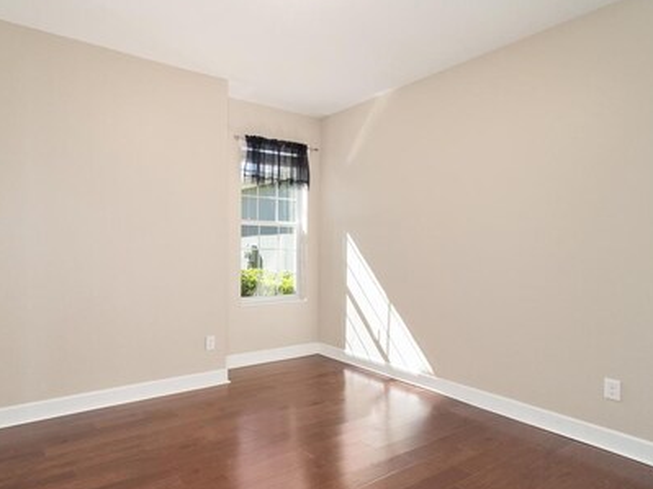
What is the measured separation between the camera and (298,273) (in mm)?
4809

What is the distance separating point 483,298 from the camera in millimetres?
3373

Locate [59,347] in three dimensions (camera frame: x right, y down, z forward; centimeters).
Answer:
(-190, 73, 280)

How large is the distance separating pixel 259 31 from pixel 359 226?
211 centimetres

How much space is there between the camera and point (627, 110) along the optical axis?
8.82 ft

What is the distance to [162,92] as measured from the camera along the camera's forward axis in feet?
11.0

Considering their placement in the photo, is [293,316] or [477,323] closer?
[477,323]

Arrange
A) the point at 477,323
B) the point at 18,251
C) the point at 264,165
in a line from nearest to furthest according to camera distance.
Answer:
the point at 18,251 < the point at 477,323 < the point at 264,165

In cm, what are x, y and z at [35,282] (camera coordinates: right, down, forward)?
(-202, 26, 271)

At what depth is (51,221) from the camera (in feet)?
9.15

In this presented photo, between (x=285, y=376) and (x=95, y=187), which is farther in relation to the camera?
(x=285, y=376)

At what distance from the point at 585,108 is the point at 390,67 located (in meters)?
1.45

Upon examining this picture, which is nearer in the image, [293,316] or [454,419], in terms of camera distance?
[454,419]

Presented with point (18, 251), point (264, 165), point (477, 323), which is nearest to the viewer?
point (18, 251)

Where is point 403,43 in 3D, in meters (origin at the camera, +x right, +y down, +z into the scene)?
(0.53, -1.45, 3.16)

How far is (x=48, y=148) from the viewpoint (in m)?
2.77

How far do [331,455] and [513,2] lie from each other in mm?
2908

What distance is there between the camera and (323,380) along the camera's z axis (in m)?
3.86

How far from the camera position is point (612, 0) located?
108 inches

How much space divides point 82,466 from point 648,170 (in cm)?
358

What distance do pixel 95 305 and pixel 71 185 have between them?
2.92ft

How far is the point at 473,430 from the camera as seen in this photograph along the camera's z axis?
2917mm

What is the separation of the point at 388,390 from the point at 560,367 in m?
1.32
